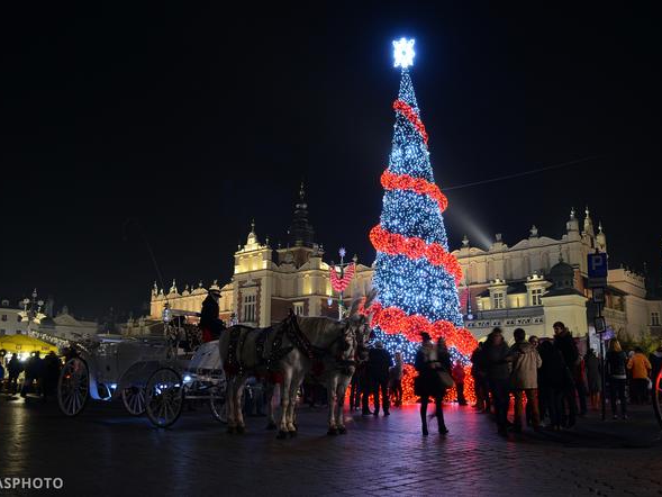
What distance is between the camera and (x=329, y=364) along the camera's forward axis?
9399 millimetres

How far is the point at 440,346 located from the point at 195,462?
672 cm

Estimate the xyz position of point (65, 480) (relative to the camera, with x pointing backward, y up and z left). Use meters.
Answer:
(-5.21, -2.01, 2.30)

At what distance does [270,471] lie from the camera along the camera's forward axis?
582cm

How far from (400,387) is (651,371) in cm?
719

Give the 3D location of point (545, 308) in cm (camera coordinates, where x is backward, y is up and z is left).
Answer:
(-4251, -421, -1501)

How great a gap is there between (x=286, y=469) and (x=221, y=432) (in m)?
3.81

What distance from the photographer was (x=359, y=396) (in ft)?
55.6

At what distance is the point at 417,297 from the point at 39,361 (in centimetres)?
1376

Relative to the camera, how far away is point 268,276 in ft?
244

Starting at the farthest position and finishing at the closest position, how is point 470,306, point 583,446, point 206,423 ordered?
point 470,306 > point 206,423 > point 583,446

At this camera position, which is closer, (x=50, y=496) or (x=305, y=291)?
(x=50, y=496)

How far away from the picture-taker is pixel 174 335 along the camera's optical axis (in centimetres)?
1114

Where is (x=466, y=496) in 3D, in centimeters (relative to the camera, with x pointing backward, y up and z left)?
(-491, -200, -110)

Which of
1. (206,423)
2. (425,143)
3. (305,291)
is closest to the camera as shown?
(206,423)

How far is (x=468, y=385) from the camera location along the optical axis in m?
20.9

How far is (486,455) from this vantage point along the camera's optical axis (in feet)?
23.7

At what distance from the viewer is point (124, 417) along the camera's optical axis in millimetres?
11955

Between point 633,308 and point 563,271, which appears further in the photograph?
point 633,308

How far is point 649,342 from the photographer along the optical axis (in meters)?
47.2

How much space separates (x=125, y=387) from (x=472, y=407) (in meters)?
10.2

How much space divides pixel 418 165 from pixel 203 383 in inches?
597

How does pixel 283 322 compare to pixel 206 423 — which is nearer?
pixel 283 322
